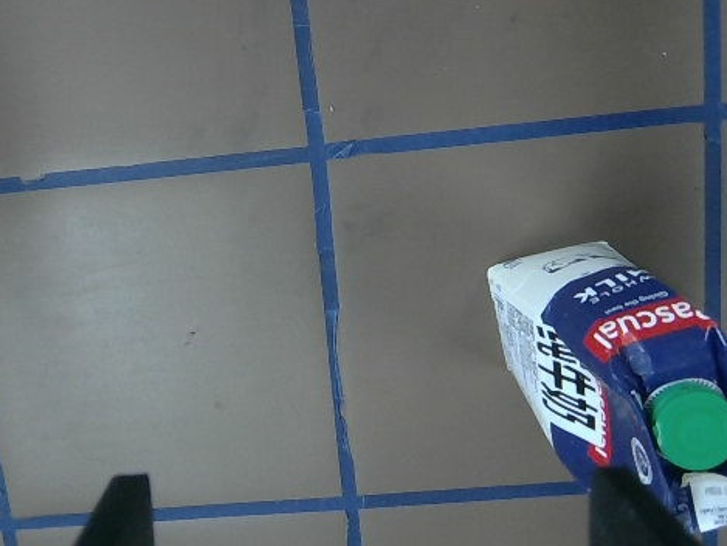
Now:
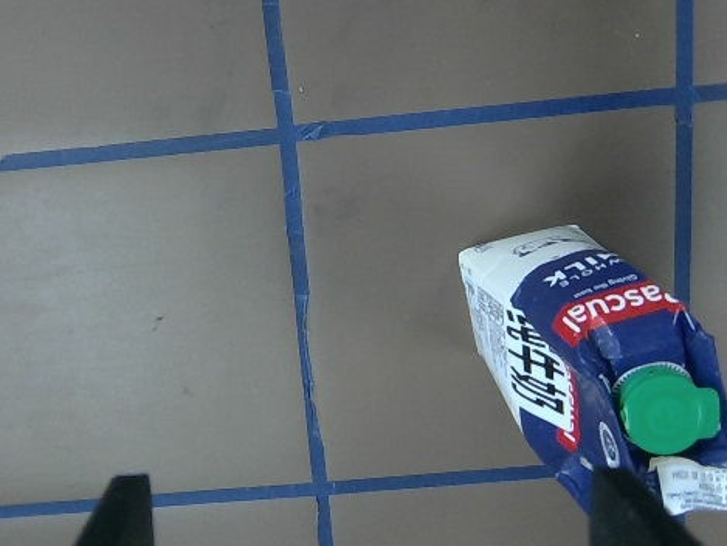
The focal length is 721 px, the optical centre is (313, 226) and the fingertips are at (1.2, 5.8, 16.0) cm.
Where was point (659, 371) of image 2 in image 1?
[691, 387]
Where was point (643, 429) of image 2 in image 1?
[676, 444]
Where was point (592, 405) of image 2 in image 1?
[624, 421]
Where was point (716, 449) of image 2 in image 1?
out of view
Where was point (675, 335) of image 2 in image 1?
[706, 352]
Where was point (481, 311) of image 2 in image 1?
[510, 326]
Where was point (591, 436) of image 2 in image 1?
[623, 452]
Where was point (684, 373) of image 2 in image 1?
[716, 389]
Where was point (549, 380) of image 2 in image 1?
[580, 396]
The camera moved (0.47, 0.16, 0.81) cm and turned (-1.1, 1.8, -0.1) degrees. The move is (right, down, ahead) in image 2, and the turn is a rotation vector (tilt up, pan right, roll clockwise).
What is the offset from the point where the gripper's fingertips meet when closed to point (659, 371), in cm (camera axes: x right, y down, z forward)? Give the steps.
Same point in image 1: (691, 387)
Lens distortion: small
With the camera's turn undone = (691, 387) rotated by (1.1, -1.8, 0.1) degrees = (661, 371)
Shift in x = 661 − 659 = 2 px, too small to triangulate
Depth ≈ 26.9 cm
Right of the camera = (x − centre x) × depth / focal length = (659 − 313) × 26.9 / 721 = 12.9 cm
Down from the camera = (y − centre y) × depth / focal length = (371 − 226) × 26.9 / 721 = 5.4 cm
Offset = (right, down, depth) − fingertips = (12.9, 5.4, 26.9) − (1.2, 5.8, 16.0) = (11.7, -0.4, 10.9) cm
Would closing now pinch that exact spot? no
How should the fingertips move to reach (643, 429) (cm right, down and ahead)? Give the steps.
Same point in image 1: (676, 444)
Lens distortion: small
With the camera's turn undone = (676, 444) rotated by (1.1, -1.8, 0.1) degrees = (646, 426)
Shift in x = 646 − 643 = 3 px, too small to triangulate
Depth ≈ 26.7 cm
Right of the camera = (x − centre x) × depth / focal length = (643 − 313) × 26.7 / 721 = 12.2 cm
Down from the camera = (y − centre y) × depth / focal length = (429 − 226) × 26.7 / 721 = 7.5 cm
Offset = (right, down, depth) − fingertips = (12.2, 7.5, 26.7) − (1.2, 5.8, 16.0) = (11.0, 1.7, 10.7) cm
Would closing now pinch that exact spot? no
